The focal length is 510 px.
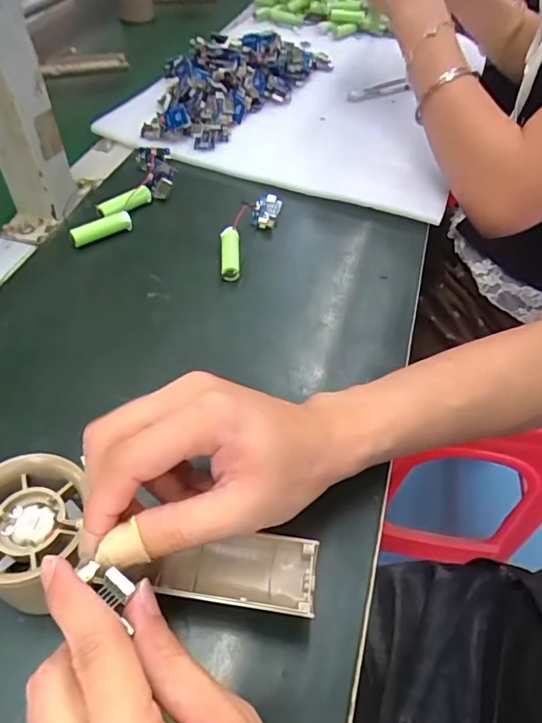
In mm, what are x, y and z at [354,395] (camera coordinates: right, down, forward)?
(47, 20, 288)

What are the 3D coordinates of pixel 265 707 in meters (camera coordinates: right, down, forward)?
(-0.003, 0.153, 0.225)

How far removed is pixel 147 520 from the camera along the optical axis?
19.8 centimetres

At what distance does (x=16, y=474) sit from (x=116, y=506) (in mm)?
66

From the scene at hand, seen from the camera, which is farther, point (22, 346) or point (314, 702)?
point (22, 346)

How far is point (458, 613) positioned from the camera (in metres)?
0.418

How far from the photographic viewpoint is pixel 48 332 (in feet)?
1.165

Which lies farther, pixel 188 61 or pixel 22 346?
pixel 188 61

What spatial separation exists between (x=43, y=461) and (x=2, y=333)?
15.8cm

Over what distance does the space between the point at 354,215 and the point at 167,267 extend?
18.0cm

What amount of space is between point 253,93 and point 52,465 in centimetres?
49.3

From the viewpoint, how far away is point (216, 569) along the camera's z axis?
23.9 centimetres

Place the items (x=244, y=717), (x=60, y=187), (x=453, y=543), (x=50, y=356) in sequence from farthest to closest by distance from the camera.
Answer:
1. (x=453, y=543)
2. (x=60, y=187)
3. (x=50, y=356)
4. (x=244, y=717)

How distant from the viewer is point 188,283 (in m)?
0.398

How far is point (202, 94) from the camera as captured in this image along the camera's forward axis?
0.538 metres

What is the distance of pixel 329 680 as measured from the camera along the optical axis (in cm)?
23.4

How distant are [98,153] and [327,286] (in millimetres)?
293

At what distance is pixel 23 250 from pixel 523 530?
845 millimetres

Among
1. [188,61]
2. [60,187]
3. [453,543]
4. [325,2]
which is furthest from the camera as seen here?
[453,543]

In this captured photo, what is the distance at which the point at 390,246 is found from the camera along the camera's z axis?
1.463 feet

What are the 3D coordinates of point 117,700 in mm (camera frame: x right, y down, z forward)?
(-47, 103, 154)

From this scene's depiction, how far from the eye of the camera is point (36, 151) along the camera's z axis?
386mm

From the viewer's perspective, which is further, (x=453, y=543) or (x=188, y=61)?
(x=453, y=543)
